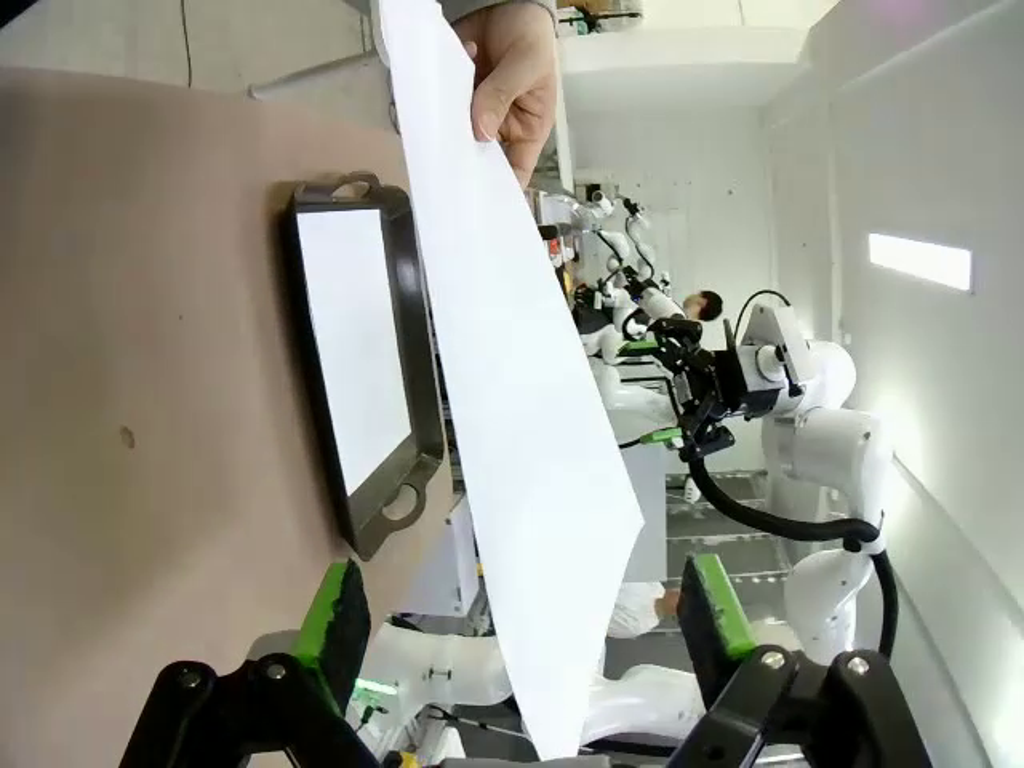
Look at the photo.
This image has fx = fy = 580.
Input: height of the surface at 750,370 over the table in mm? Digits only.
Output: 429
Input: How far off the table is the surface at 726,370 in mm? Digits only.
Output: 404
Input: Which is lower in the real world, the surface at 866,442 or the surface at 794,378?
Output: surface at 794,378
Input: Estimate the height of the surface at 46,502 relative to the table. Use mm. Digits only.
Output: 0
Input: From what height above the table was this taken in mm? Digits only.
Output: 316
